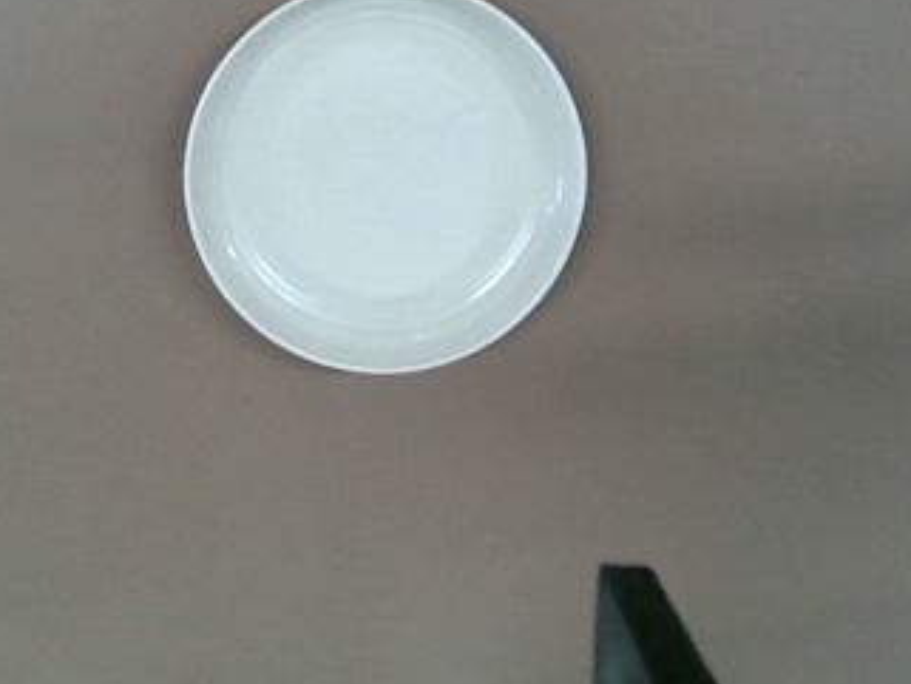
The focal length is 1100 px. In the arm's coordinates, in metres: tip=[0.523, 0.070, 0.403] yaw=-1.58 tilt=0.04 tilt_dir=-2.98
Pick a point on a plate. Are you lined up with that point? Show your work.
Plate: pixel (384, 149)
Where the gripper would land: (322, 187)
Error right in the image ≈ 0.032 m
Error up in the image ≈ 0.019 m
Image right, in the arm's axes = (cos(yaw), sin(yaw)) = (cos(-1.58), sin(-1.58)) = (-0.009, -1.000)
Image up, in the arm's axes = (-sin(yaw), cos(yaw)) = (1.000, -0.009)
Move = error right × image right + error up × image up = 0.032 × (-0.009, -1.000) + 0.019 × (1.000, -0.009) = (0.019, -0.032) m
New position = tip + move = (0.523, 0.070) + (0.019, -0.032) = (0.542, 0.038) m
Distance to move = √(0.019² + (-0.032)²) = 0.037 m
Lined up (within 0.02 m)? 0.037 ≥ 0.02, so no
